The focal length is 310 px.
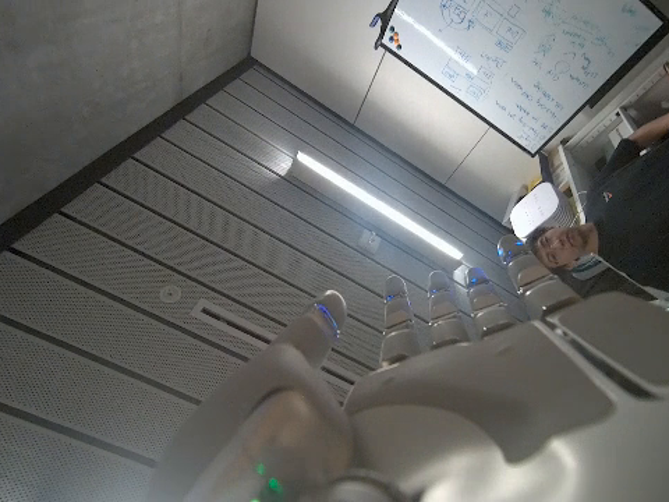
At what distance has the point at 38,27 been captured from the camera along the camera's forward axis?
1.102 meters

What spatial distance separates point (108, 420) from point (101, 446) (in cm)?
7.3

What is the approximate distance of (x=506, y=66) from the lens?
1667 millimetres

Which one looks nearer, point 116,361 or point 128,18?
point 116,361

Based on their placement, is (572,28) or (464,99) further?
(464,99)

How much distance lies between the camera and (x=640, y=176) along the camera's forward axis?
3.393 feet

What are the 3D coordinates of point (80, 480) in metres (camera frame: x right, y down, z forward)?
(-0.775, 0.655, 1.037)

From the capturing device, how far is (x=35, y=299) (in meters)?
1.236

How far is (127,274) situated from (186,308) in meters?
0.257

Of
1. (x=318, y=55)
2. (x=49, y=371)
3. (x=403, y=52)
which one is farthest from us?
(x=318, y=55)

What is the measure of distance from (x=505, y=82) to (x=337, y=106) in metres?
1.216

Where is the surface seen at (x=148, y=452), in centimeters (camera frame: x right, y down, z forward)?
(-62.1, 63.2, 111.3)

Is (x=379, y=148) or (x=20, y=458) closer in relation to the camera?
(x=20, y=458)

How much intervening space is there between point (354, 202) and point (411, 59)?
84.2 cm

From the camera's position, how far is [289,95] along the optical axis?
2396 mm

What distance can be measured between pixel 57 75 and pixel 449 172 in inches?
89.48

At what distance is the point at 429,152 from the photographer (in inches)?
95.53

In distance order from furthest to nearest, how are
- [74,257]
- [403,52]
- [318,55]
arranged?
1. [318,55]
2. [403,52]
3. [74,257]

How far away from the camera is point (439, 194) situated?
2.485 meters

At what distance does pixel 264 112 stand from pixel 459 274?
1673 mm

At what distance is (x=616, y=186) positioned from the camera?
3.628 ft

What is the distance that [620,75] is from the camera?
149.0 centimetres

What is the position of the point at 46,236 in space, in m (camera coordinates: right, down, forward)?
(-1.092, -0.047, 1.351)
